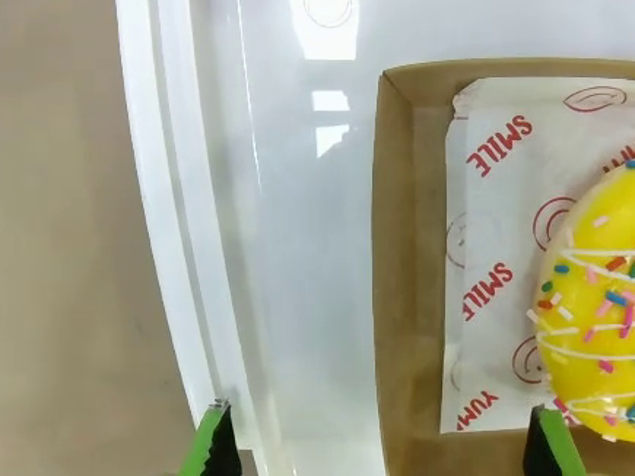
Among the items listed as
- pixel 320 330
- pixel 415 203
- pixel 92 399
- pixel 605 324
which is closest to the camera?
pixel 605 324

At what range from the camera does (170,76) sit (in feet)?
0.413

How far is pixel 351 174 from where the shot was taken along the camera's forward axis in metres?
0.147

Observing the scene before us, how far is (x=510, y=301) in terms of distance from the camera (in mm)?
155

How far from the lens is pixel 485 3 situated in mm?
128

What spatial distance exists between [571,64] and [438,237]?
2.43 inches

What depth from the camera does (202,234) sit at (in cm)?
13.8

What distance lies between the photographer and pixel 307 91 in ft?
0.460

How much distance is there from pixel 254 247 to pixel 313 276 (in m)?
0.019

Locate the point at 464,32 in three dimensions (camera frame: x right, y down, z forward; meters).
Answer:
(0.039, -0.055, 0.131)

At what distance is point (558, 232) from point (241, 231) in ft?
0.291

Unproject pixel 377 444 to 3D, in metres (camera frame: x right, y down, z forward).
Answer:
(0.020, 0.072, 0.175)

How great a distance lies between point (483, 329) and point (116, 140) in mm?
130

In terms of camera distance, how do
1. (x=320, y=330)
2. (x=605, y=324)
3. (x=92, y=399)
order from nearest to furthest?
(x=605, y=324) < (x=320, y=330) < (x=92, y=399)

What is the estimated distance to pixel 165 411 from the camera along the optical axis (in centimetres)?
18.8

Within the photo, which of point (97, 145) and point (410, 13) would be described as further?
point (97, 145)

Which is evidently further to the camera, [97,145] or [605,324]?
[97,145]

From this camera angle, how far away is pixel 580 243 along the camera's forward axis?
123mm

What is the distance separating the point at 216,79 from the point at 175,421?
0.125 metres

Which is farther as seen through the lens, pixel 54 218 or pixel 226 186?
pixel 54 218

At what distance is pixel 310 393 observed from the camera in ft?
0.560

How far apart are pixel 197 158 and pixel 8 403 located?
0.500 ft

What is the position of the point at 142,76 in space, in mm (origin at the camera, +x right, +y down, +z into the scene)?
(-44, -40, 124)
